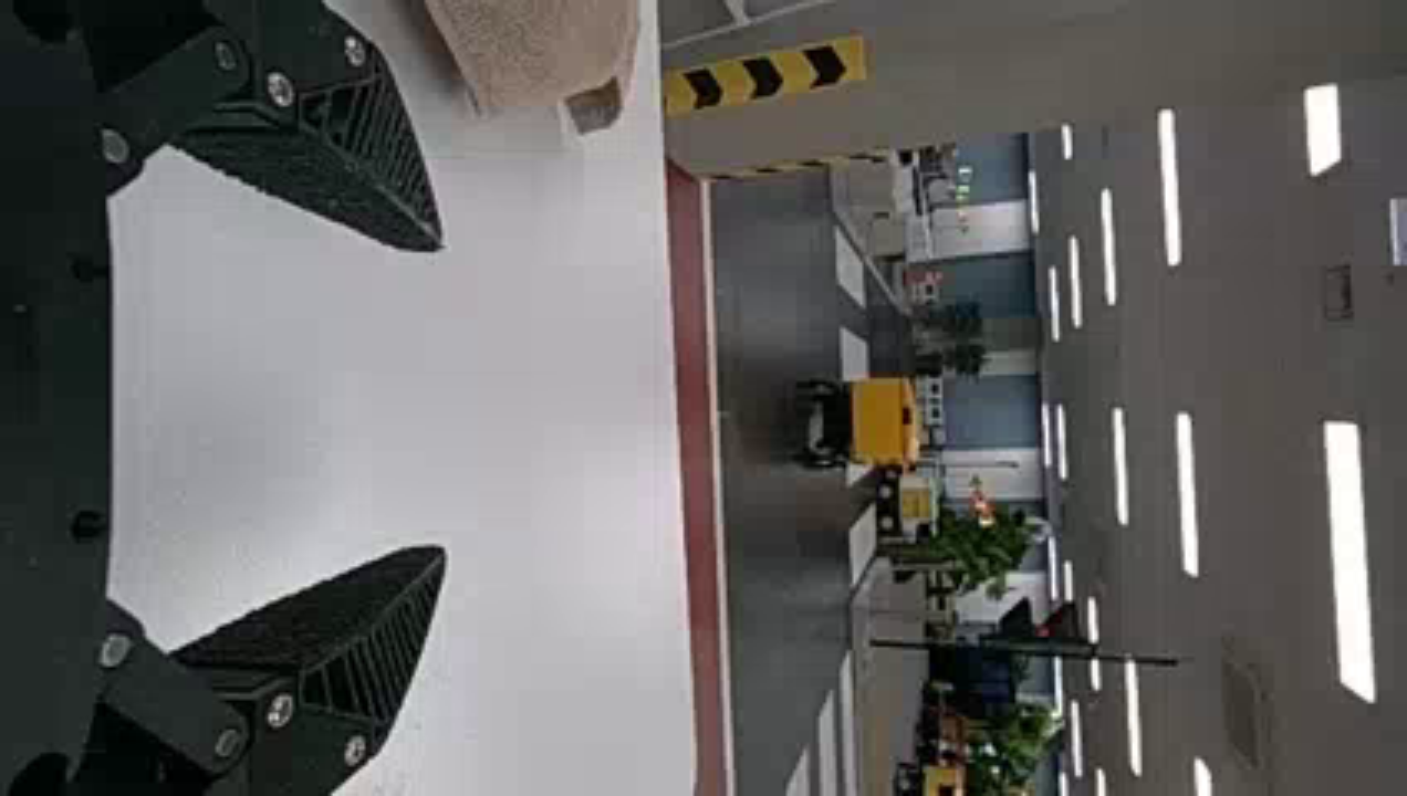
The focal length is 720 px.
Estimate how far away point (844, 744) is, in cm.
570.6
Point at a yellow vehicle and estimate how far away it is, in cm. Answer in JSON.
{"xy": [861, 412], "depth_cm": 474.6}
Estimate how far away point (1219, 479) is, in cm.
497.9
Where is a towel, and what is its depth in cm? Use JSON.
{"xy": [545, 51], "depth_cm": 29.6}
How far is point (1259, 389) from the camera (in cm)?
427.5
